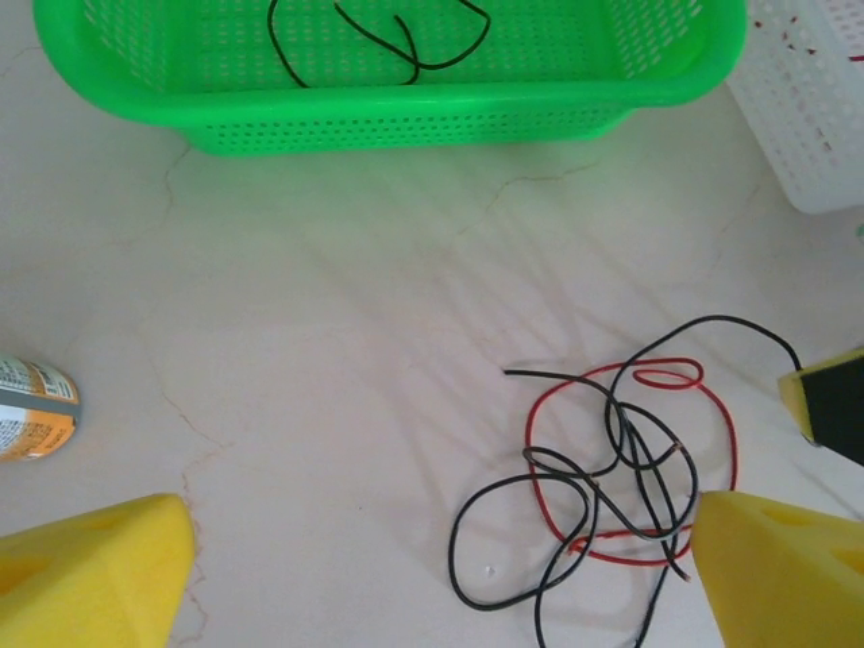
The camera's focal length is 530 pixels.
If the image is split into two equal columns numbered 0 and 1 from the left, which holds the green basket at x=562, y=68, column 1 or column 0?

column 1

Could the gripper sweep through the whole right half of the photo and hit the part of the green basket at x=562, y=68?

yes

